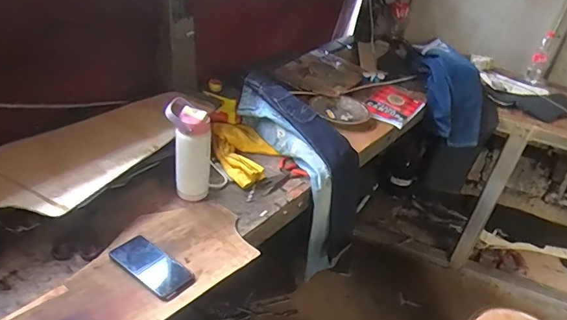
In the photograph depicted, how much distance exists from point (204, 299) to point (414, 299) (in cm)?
84.7

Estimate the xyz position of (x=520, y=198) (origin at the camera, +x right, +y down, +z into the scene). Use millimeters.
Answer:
(1205, 197, 2236)

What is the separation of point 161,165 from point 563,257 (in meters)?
1.947

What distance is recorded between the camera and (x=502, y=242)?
2.077 m

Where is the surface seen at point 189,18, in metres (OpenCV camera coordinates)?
(-0.254, -0.385, 1.264)

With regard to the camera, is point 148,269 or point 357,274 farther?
point 357,274

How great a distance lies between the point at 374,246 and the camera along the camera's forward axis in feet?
6.713

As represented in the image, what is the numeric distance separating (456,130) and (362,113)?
41.6 cm

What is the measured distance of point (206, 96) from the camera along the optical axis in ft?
4.041

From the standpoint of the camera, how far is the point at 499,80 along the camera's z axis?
5.845 feet

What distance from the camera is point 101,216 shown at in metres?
0.946

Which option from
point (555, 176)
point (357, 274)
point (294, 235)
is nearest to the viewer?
point (294, 235)

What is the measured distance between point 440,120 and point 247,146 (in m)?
0.762

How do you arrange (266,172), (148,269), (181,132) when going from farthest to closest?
(266,172) → (181,132) → (148,269)

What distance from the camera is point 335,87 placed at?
5.094ft

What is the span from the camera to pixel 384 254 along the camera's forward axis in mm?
2004

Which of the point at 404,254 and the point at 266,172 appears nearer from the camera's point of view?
the point at 266,172

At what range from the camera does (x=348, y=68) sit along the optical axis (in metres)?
1.815

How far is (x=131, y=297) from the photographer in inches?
31.38

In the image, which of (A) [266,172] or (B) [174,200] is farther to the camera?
(A) [266,172]

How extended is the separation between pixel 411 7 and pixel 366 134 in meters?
0.922

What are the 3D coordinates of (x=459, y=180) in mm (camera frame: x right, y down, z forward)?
(693, 81, 1746)

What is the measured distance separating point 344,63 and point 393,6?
402 millimetres
